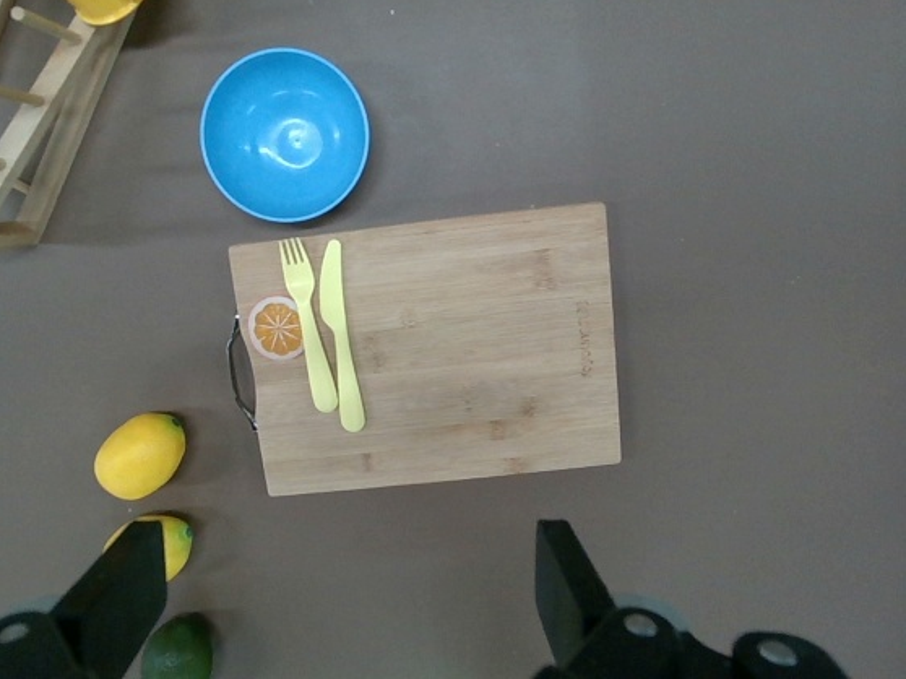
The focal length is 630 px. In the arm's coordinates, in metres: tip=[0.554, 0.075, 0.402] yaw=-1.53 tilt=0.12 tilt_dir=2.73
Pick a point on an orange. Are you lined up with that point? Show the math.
Orange: at (276, 337)
Going straight down, the gripper lands at: (402, 281)
Error right in the image ≈ -0.112 m
Error up in the image ≈ -0.047 m
Image right, in the arm's axes = (cos(yaw), sin(yaw)) = (cos(-1.53), sin(-1.53)) = (0.041, -0.999)
Image up, in the arm's axes = (-sin(yaw), cos(yaw)) = (0.999, 0.041)
Move = error right · image right + error up · image up = -0.112 · (0.041, -0.999) + (-0.047) · (0.999, 0.041) = (-0.052, 0.110) m
Target = tip + move = (0.554, 0.075) + (-0.052, 0.110) = (0.502, 0.185) m
Length of the move = √((-0.052)² + 0.110²) = 0.122 m
Lined up (within 0.02 m)? 0.122 ≥ 0.02, so no
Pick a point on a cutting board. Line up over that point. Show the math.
Cutting board: at (481, 314)
Going straight down, the gripper lands at: (402, 281)
Error right in the image ≈ 0.068 m
Error up in the image ≈ -0.031 m
Image right, in the arm's axes = (cos(yaw), sin(yaw)) = (cos(-1.53), sin(-1.53)) = (0.041, -0.999)
Image up, in the arm's axes = (-sin(yaw), cos(yaw)) = (0.999, 0.041)
Move = error right · image right + error up · image up = 0.068 · (0.041, -0.999) + (-0.031) · (0.999, 0.041) = (-0.028, -0.069) m
Target = tip + move = (0.554, 0.075) + (-0.028, -0.069) = (0.526, 0.006) m
Length of the move = √((-0.028)² + (-0.069)²) = 0.074 m
Lined up already (within 0.02 m)? 0.074 ≥ 0.02, so no
